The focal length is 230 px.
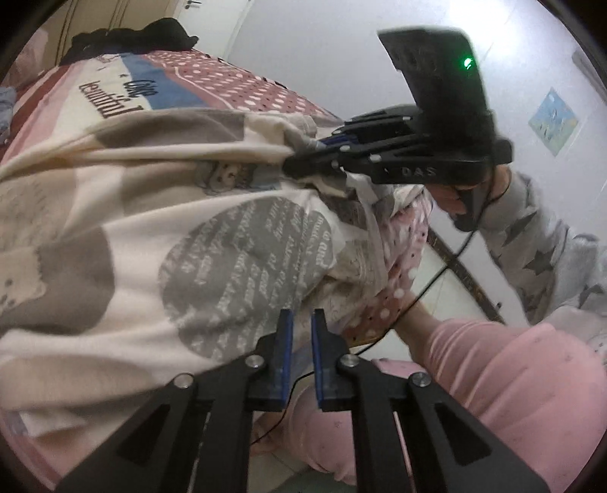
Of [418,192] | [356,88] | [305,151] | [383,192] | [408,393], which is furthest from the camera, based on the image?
[356,88]

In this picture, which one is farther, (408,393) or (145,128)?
(145,128)

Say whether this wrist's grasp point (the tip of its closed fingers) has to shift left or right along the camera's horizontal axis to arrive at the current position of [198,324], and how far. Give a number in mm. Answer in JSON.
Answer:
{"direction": "left", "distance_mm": 43}

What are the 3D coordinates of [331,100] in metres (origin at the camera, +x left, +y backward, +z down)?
(-0.237, -1.555, -1.239)

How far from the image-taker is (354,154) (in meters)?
0.14

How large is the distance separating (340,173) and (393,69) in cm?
169.2

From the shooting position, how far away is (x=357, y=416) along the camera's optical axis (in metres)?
0.06

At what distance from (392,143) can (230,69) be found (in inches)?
24.37

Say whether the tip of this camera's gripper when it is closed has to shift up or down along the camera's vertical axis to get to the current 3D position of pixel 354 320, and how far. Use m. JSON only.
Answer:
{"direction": "down", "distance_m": 0.069}

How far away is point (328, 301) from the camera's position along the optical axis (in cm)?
15.8

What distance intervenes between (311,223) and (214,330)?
0.303ft

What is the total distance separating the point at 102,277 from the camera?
73 millimetres

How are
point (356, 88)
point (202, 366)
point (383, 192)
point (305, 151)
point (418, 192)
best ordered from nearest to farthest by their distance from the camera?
1. point (202, 366)
2. point (305, 151)
3. point (383, 192)
4. point (418, 192)
5. point (356, 88)

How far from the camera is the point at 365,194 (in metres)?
0.21

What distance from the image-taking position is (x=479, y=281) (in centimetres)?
135.6

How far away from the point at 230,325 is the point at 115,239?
6.8 cm

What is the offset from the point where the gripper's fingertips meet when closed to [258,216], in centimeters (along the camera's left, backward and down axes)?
(2.4, -0.2, -5.7)

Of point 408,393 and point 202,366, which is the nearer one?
point 408,393

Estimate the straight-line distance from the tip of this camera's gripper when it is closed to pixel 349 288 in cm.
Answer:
5.8

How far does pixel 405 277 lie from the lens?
1.218 feet

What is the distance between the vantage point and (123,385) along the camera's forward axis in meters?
0.06

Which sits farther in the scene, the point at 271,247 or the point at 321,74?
the point at 321,74

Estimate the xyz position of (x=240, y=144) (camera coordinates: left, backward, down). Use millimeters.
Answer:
(44, -150, -79)

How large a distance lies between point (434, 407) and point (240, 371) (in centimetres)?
6.5

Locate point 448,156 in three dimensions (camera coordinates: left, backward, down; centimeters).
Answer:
(-8.8, -10.9, -5.9)

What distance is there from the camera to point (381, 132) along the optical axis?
6.52 inches

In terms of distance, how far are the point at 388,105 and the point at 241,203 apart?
5.561ft
